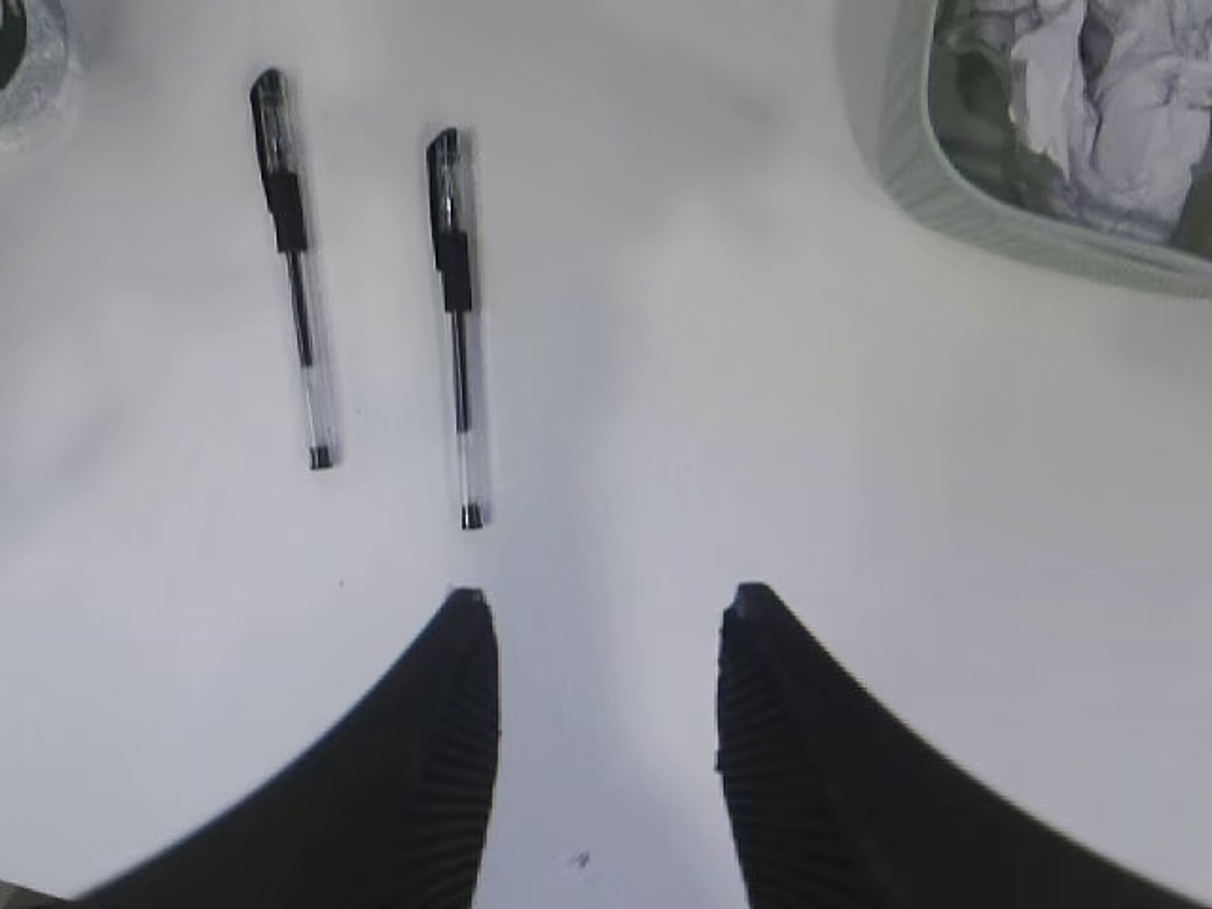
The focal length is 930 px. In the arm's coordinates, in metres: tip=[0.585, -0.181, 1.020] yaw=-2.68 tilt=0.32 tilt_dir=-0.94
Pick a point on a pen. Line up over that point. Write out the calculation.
Pen: at (271, 105)
Where the gripper would land: (623, 416)
Offset right in the image ≈ -0.129 m
Offset up in the image ≈ 0.116 m
Image right, in the arm's axes = (cos(yaw), sin(yaw)) = (cos(-2.68), sin(-2.68)) = (-0.895, -0.445)
Image up, in the arm's axes = (-sin(yaw), cos(yaw)) = (0.445, -0.895)
Move = offset right × image right + offset up × image up = -0.129 × (-0.895, -0.445) + 0.116 × (0.445, -0.895) = (0.167, -0.046) m
New position = tip + move = (0.585, -0.181) + (0.167, -0.046) = (0.752, -0.227) m
Length of the move = √(0.167² + (-0.046)²) = 0.173 m
Lined up before moving (within 0.02 m)? 0.173 ≥ 0.02, so no
